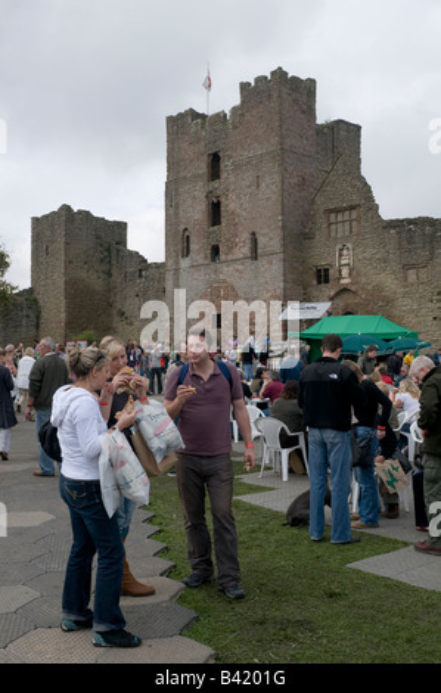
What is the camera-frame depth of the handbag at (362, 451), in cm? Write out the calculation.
Edge pixels: (355, 430), (355, 467)
Actual size across the line of sight ≈ 36.2 cm
Size in the image = 467 − 430 = 37 px
Focal length ≈ 650 px
Depth = focal length × actual size ÷ size in the image = 650 × 36.2 ÷ 37 = 635.9 cm
